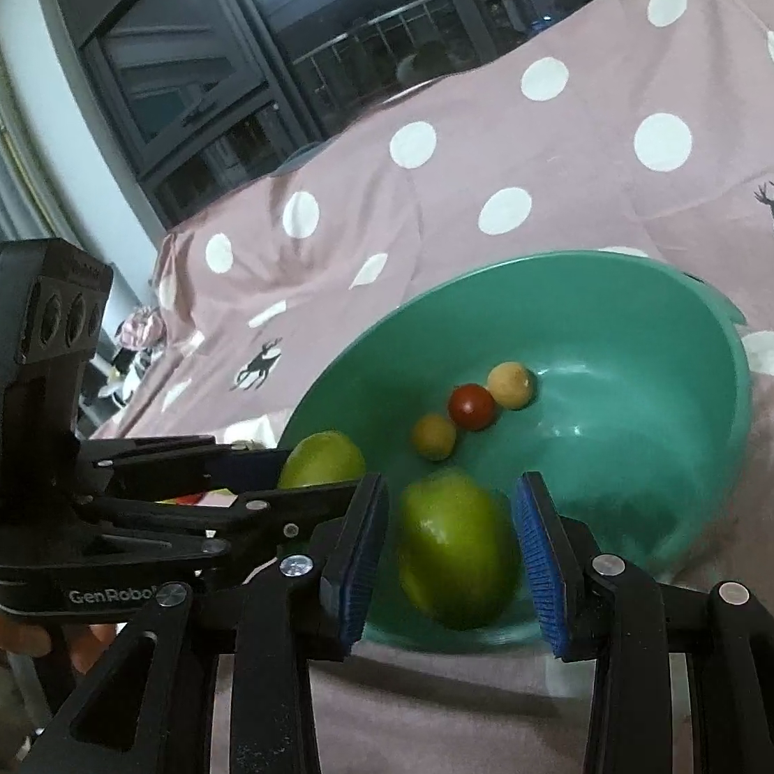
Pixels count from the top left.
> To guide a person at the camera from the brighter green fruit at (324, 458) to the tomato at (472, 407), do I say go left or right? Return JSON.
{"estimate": "right"}
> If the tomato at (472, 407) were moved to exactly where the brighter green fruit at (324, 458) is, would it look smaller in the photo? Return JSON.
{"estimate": "no"}
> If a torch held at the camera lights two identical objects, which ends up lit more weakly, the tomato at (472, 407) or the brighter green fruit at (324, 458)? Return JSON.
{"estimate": "the tomato"}
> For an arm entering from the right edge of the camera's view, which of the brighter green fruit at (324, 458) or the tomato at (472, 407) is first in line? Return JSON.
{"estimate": "the tomato"}
